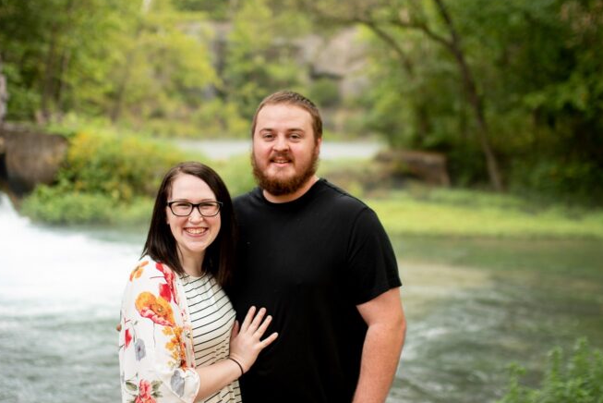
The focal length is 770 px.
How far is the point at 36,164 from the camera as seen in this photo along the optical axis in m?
17.3

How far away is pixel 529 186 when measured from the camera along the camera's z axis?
79.7 ft

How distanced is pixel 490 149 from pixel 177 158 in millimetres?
10792

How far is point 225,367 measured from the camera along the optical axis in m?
2.66

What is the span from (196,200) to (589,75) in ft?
70.0

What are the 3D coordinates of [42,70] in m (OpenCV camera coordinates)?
(-7.60, -3.84, 22.68)

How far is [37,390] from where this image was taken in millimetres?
6908

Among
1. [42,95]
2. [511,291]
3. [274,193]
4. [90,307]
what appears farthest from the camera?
[42,95]

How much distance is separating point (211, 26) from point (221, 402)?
160 ft

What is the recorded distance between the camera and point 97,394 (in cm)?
693

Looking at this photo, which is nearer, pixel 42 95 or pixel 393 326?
pixel 393 326

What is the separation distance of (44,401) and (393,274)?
481cm

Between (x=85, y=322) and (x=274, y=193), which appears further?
(x=85, y=322)

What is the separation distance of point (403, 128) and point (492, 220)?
10.6 meters

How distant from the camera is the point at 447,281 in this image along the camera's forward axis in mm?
12683

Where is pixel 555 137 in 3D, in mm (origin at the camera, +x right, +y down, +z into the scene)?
(8156, -2051, 25327)

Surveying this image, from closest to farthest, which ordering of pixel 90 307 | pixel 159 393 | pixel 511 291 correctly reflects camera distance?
pixel 159 393
pixel 90 307
pixel 511 291

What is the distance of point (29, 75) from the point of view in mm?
22381

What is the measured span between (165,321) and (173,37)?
30987 millimetres

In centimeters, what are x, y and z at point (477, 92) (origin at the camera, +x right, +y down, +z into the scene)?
(572, -351, 2553)

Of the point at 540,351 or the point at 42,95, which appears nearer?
the point at 540,351

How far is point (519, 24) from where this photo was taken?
22.7 metres

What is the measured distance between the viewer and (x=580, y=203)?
72.9 ft
